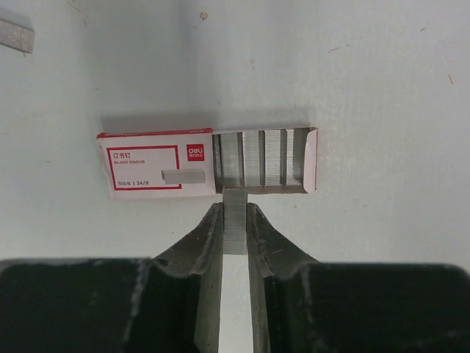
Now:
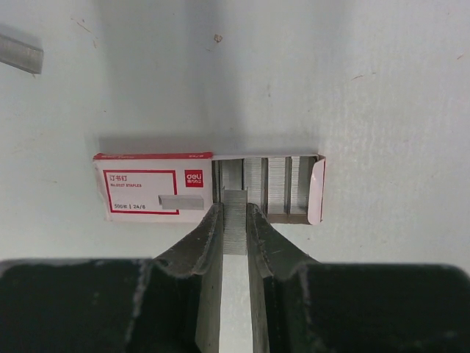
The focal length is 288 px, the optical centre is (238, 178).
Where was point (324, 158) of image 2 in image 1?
[316, 129]
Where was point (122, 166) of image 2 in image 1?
[125, 143]
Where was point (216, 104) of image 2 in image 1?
[214, 81]
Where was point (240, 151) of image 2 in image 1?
[238, 126]
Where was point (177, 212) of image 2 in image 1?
[179, 187]
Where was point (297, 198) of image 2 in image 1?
[292, 169]
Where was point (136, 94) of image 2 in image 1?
[137, 74]
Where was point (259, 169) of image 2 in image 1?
[257, 142]
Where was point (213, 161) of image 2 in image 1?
[213, 135]
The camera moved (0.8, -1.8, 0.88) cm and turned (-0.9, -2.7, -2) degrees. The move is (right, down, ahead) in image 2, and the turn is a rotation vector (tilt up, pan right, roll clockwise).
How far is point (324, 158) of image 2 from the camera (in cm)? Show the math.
Match in image 1: (316, 129)
Lens distortion: small
Corrected for the turn = (316, 129) rotated by (0.9, 2.7, 2) degrees = (333, 127)
Parallax in y = 127 - 158 = -31 px
Pixels from centre = 127 - 178 = -51 px
Depth = (focal length * move down - pixels from centre * move ahead) / parallax = (288 * (-1.8) - (-51) * 0.88) / (-31) = (-518.4 - (-44.88)) / (-31) = -473.52 / (-31) = 15.3 cm
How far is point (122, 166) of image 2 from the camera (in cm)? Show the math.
Match in image 1: (125, 143)
Lens distortion: small
Corrected for the turn = (125, 143) rotated by (0.9, 2.7, 2) degrees = (142, 135)
Parallax in y = 135 - 166 = -31 px
Pixels from centre = 135 - 178 = -43 px
Depth = (focal length * move down - pixels from centre * move ahead) / parallax = (288 * (-1.8) - (-43) * 0.88) / (-31) = (-518.4 - (-37.84)) / (-31) = -480.56 / (-31) = 15.5 cm
